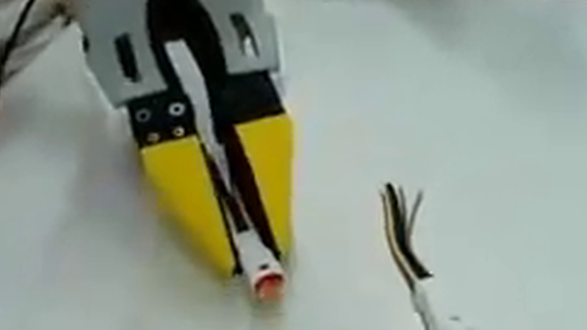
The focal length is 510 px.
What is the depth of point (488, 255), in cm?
18.7
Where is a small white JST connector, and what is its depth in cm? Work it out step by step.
Position in the image: (260, 268)
Endpoints: (243, 232), (275, 297)
Span in pixels = sqrt((275 - 243)**2 + (297 - 232)**2) = 72 px
Actual span ~ 2.4 cm
Depth = focal length * actual span / span in pixels = 510 * 2.4 / 72 = 17.0 cm
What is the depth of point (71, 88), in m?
0.35
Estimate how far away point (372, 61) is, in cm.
36.7
